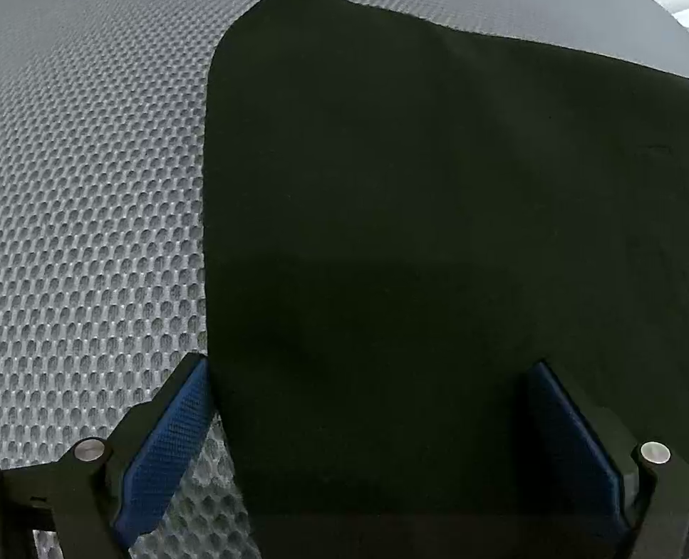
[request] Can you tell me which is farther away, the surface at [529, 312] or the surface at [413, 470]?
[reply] Looks like the surface at [529, 312].
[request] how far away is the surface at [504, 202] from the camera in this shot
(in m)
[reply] It's 0.139 m away.
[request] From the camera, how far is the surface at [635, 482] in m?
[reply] Roughly 0.059 m.
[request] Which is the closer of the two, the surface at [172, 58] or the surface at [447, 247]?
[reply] That would be the surface at [447, 247].
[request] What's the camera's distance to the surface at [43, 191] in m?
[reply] That's 0.132 m.
